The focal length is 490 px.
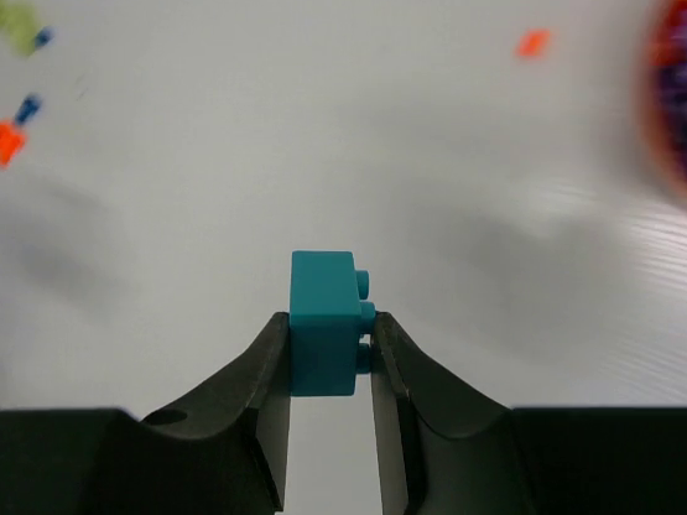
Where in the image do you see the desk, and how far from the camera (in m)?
(307, 145), 0.397 m

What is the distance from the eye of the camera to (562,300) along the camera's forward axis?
0.318m

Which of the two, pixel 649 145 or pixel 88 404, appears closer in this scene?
pixel 649 145

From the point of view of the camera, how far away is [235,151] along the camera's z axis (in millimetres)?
432

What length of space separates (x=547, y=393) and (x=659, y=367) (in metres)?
0.068

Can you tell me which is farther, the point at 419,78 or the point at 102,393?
the point at 102,393

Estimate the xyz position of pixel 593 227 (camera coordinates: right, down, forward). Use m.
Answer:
(0.157, -0.019, 0.305)

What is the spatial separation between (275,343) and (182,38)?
0.428 metres

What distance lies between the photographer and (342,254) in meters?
0.162

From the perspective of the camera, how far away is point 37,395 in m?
0.616

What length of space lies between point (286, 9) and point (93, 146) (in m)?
0.272

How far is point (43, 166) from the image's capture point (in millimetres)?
569

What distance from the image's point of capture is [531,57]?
0.312 meters

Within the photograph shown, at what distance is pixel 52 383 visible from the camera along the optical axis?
598mm

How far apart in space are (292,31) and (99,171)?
0.273 meters

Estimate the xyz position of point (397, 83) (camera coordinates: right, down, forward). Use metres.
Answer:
(0.040, -0.128, 0.356)

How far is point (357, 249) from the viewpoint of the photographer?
1.261ft

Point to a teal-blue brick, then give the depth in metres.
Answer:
(324,337), 0.132 metres

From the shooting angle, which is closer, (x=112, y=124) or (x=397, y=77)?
(x=397, y=77)
